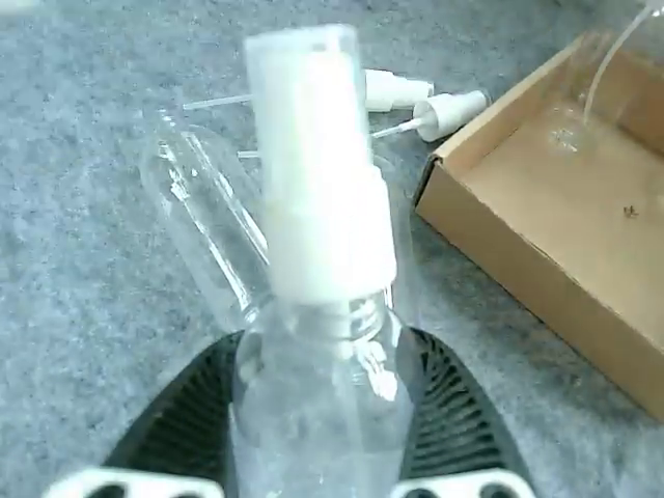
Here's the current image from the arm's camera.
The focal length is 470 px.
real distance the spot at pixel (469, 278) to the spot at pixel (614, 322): 6.3 cm
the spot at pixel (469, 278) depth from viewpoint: 22.4 cm
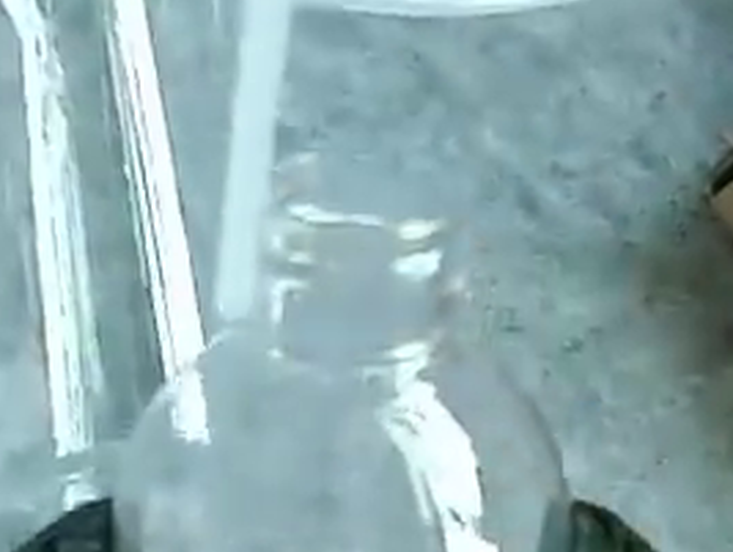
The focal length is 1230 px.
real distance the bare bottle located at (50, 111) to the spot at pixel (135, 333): 3.8 cm
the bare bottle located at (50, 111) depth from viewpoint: 19.1 cm
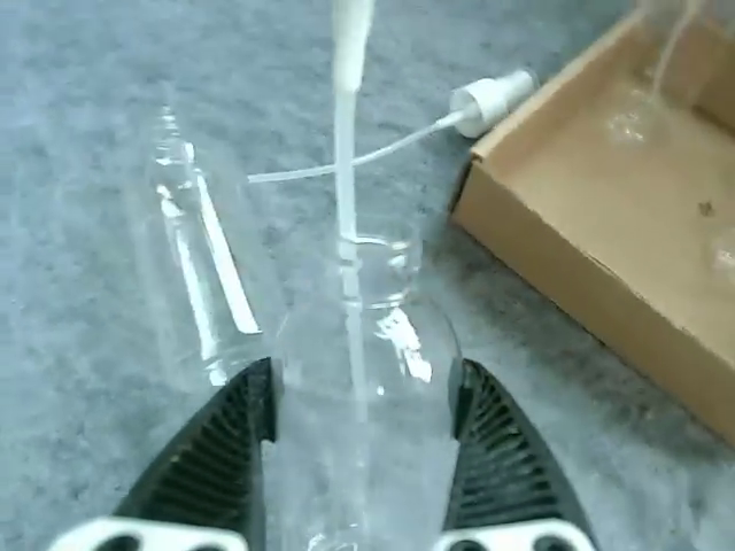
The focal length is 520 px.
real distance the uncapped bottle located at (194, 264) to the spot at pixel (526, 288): 13.2 cm
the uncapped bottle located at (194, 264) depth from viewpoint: 20.2 cm
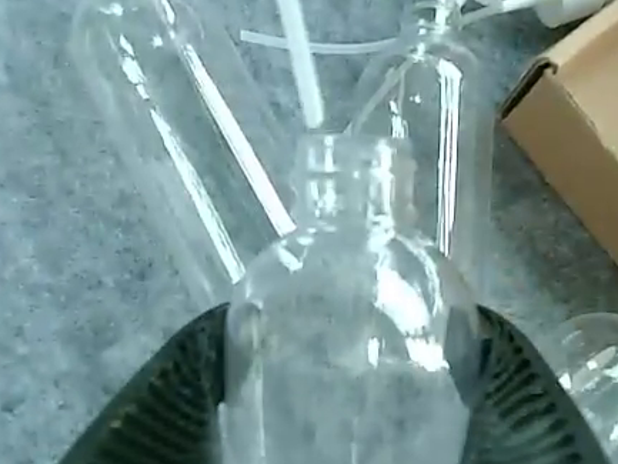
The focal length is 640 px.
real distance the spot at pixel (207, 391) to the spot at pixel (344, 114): 12.3 cm
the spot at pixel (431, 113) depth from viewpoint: 19.0 cm
